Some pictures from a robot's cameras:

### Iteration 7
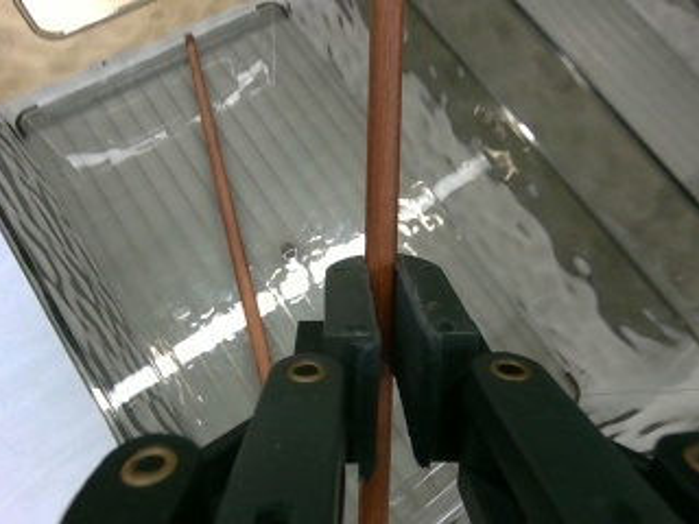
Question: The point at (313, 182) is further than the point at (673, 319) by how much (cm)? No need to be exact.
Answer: 8 centimetres


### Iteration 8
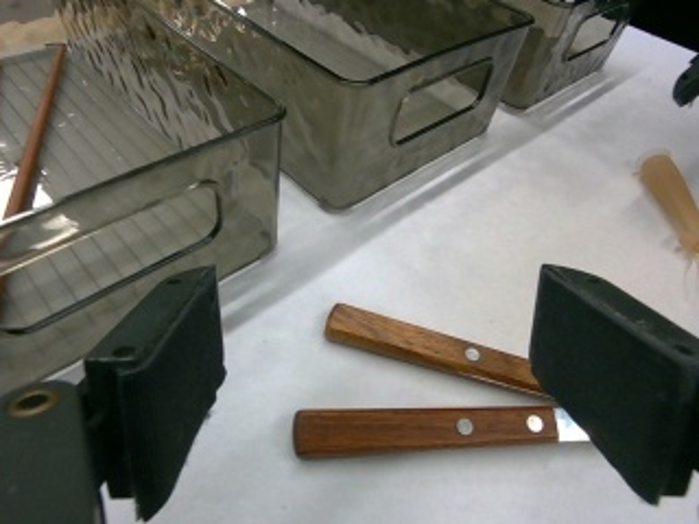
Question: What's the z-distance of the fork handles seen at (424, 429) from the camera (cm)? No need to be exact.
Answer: 17 centimetres

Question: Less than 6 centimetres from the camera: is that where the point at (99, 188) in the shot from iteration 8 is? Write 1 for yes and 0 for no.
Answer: 0

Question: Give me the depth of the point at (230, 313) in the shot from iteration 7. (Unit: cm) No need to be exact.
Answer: 20 centimetres

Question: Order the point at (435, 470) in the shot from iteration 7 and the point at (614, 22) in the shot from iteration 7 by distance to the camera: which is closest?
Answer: the point at (435, 470) in the shot from iteration 7

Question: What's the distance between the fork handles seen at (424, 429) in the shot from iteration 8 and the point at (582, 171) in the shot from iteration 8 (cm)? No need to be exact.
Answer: 23 centimetres

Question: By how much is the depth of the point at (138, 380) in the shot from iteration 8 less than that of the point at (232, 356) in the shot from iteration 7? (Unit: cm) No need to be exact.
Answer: 13 centimetres

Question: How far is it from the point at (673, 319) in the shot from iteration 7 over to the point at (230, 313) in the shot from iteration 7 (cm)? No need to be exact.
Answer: 16 centimetres

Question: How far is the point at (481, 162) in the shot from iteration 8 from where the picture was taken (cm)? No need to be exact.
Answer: 31 centimetres

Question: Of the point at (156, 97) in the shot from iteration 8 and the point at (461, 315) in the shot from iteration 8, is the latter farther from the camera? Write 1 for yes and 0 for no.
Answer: 0

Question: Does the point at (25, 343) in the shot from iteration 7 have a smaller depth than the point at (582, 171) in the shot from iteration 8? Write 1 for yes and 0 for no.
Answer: 1

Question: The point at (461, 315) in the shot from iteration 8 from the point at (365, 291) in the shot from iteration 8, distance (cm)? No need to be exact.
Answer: 5 centimetres

